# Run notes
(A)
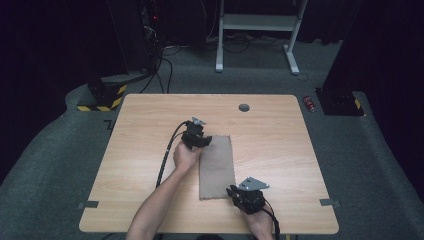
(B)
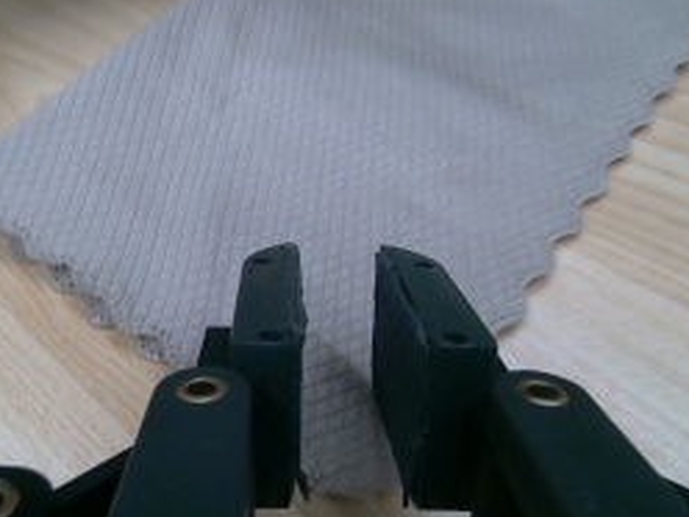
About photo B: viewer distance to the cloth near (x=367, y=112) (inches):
6.3
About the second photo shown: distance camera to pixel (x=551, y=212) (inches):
5.6
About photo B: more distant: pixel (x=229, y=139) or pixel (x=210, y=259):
pixel (x=229, y=139)
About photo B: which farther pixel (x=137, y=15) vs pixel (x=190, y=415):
pixel (x=137, y=15)
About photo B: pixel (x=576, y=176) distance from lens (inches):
5.8
